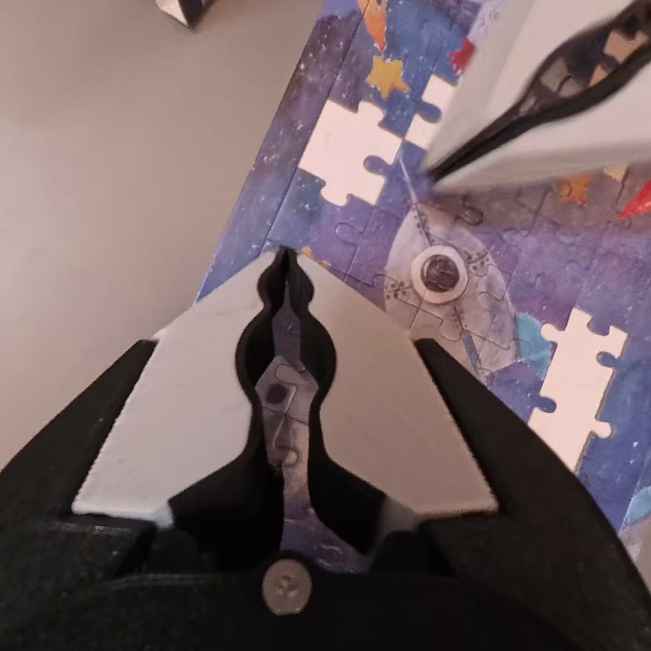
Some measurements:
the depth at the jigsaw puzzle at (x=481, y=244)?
17.5 cm.

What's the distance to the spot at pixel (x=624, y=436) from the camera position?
20.3 cm.

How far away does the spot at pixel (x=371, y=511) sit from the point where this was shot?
7.1 cm.

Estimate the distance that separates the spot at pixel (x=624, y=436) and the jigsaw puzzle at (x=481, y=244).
10.6 cm.

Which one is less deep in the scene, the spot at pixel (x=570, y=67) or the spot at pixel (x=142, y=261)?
The spot at pixel (x=142, y=261).

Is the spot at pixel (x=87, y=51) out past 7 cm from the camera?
Yes.

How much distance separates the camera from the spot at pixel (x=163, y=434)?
7.4 cm.

